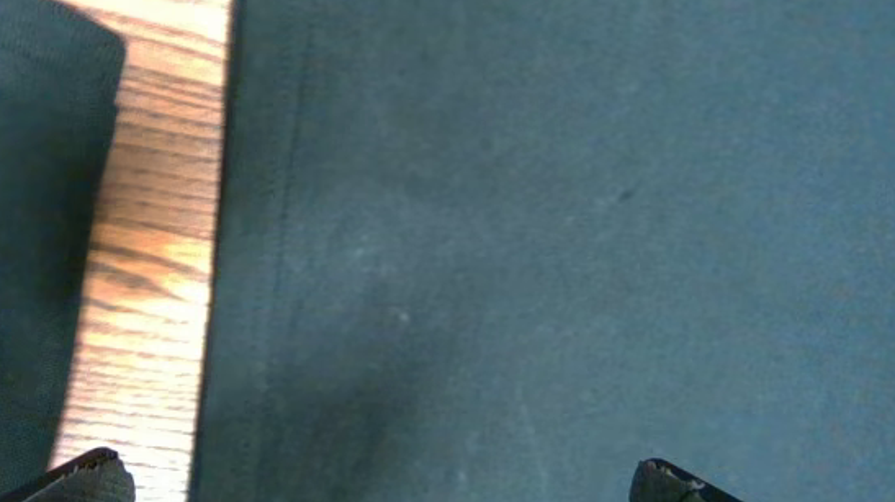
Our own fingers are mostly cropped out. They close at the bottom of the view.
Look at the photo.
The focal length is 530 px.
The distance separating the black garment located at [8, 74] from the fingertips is 125 millimetres.
